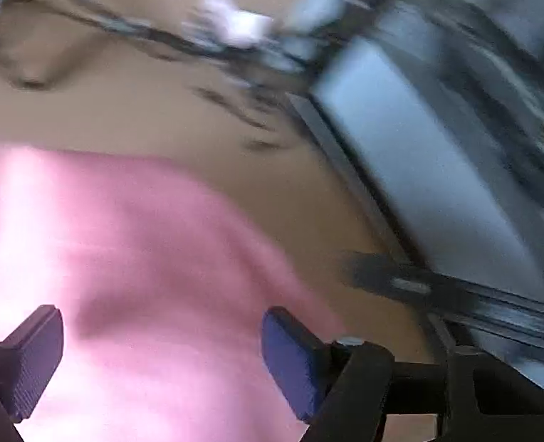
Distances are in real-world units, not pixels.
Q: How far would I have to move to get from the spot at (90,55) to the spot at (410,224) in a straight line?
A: ~31.1 centimetres
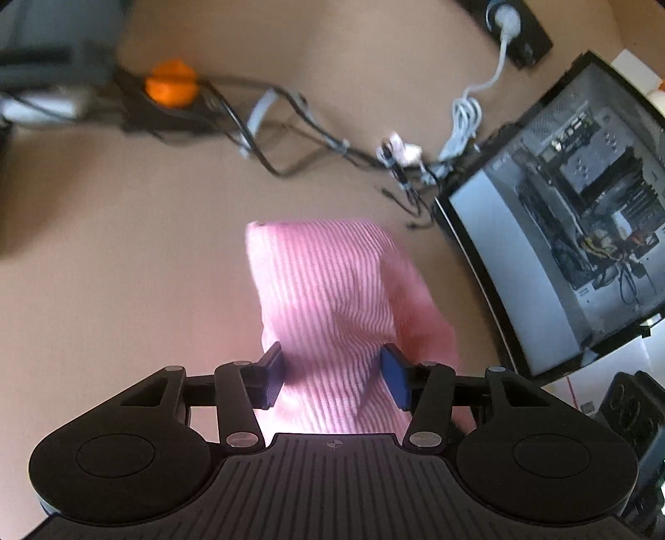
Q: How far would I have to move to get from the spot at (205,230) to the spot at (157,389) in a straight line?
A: ~19.9 centimetres
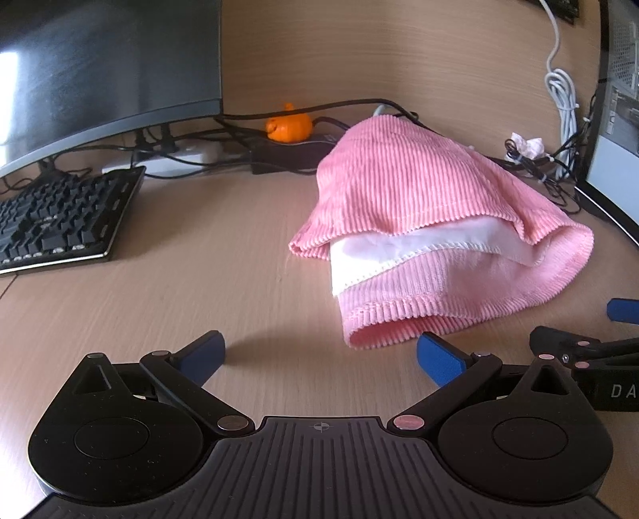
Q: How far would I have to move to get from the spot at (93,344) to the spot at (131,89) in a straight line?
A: ~24.4 centimetres
